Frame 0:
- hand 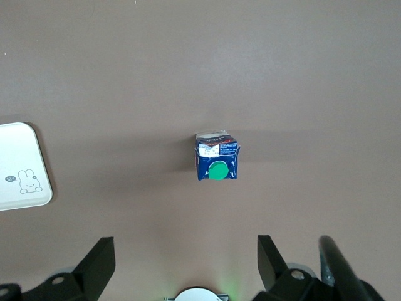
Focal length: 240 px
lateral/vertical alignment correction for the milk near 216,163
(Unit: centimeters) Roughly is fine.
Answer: Right: 4 cm and up: 1 cm
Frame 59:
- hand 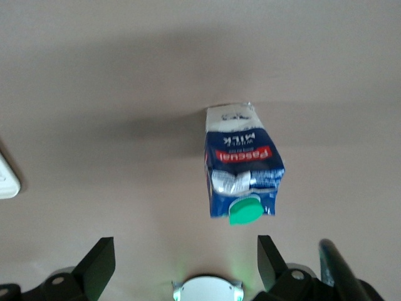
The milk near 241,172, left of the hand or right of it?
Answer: Right
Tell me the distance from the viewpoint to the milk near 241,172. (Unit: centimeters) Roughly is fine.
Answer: 22 cm
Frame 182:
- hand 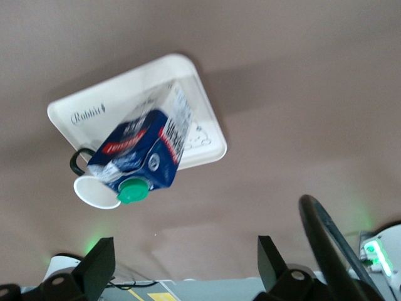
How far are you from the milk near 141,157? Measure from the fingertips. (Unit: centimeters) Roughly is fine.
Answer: 12 cm
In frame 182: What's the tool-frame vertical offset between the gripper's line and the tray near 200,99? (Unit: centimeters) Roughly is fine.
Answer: Up: 12 cm
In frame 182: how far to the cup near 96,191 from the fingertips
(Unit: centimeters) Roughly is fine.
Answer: 41 cm
